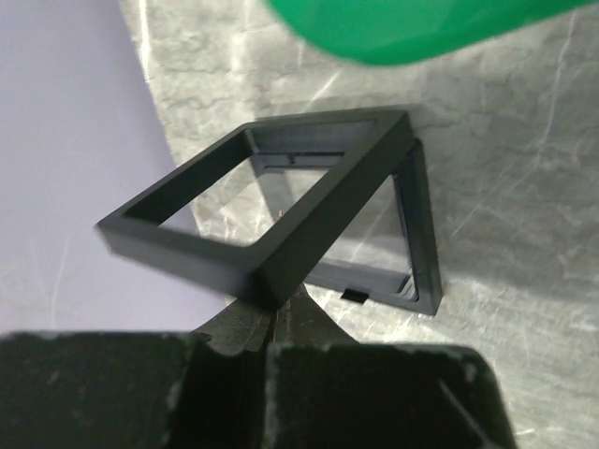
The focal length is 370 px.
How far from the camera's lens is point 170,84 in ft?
0.56

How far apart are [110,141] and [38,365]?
211 mm

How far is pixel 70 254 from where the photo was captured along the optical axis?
219 mm

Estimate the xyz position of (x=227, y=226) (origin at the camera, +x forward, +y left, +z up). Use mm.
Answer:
(214, 41, 0)

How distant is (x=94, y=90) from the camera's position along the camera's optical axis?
0.652 ft

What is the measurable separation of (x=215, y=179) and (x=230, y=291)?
6.3 centimetres

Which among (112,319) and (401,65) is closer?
(401,65)

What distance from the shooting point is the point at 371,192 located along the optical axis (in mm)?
100

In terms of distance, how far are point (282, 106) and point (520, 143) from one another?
0.08 metres

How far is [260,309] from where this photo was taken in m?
0.09

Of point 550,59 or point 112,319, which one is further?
point 112,319

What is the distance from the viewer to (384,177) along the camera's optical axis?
4.06 inches

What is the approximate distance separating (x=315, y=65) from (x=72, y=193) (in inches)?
6.48

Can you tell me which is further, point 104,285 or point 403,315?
point 104,285

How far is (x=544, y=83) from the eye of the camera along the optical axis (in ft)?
0.28

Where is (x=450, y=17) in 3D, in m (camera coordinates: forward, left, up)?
(0.085, -0.036, 0.049)

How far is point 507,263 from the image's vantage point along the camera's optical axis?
120 mm

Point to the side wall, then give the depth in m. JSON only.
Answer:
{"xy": [65, 140], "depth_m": 0.197}
